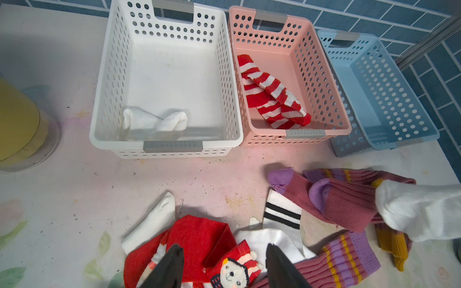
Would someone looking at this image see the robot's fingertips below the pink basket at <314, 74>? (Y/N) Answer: Y
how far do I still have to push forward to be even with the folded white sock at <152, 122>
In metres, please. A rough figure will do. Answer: 0.23 metres
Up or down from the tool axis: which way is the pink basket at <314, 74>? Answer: up
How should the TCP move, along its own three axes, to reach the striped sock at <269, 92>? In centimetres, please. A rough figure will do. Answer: 9 centimetres to the right / 4 centimetres up / 29 centimetres forward
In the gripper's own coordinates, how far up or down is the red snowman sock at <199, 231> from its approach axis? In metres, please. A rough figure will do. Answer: 0.12 metres down
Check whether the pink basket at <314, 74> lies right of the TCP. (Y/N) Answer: Y
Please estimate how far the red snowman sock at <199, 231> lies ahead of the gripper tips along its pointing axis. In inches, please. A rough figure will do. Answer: 4 inches
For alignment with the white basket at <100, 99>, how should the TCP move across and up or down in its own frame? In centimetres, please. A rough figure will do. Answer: 18 centimetres to the left / 5 centimetres up
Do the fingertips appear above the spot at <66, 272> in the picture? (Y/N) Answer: Y
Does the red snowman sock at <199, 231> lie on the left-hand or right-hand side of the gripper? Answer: left
